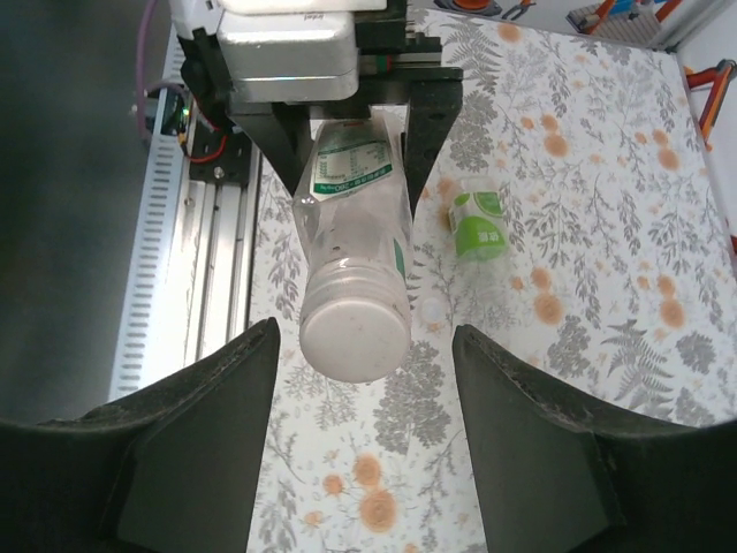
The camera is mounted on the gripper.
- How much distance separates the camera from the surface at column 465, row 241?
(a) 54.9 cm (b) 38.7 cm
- (a)
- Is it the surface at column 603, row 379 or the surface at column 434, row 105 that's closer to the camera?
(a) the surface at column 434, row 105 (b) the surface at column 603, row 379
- (a)
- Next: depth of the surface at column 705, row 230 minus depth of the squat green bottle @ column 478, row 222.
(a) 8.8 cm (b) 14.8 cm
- (b)
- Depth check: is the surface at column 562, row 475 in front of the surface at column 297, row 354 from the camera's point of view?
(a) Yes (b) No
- (a)
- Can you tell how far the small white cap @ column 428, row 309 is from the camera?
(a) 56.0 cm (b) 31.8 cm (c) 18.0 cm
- (a)
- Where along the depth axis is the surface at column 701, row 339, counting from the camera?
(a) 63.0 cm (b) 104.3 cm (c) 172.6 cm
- (a)
